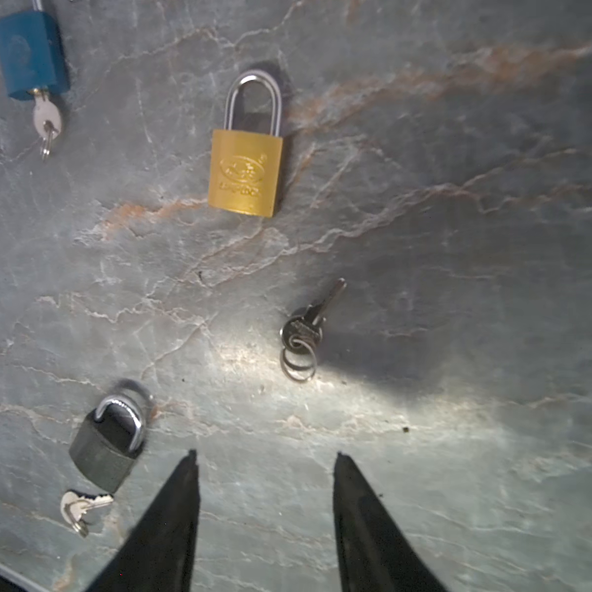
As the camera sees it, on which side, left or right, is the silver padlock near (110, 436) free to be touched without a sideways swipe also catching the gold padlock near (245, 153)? left
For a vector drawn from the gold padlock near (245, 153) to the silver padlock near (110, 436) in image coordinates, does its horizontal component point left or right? left
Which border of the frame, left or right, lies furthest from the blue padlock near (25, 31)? right
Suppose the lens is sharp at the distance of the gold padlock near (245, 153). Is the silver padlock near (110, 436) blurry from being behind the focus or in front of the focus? behind the focus
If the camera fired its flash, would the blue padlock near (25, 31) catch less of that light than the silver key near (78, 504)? no
